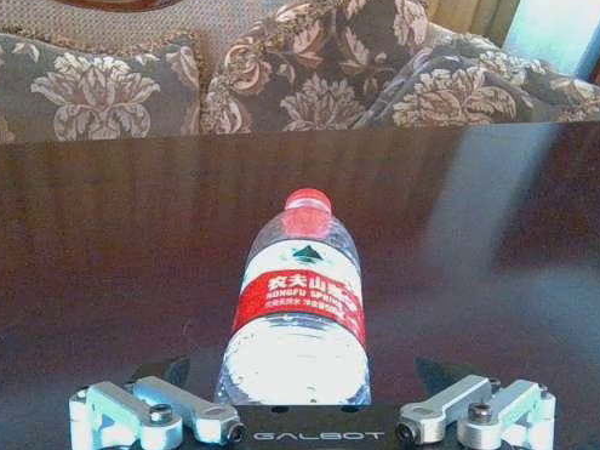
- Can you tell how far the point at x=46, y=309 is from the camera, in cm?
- It's 25.1 cm away.
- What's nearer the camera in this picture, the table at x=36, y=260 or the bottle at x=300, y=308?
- That would be the bottle.
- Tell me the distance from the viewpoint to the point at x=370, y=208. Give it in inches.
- Looks like 15.7 in.
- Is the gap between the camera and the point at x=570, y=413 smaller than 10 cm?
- No.
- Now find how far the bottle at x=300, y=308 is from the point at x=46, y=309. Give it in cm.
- The distance is about 15.0 cm.
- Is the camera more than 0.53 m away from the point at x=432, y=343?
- No.
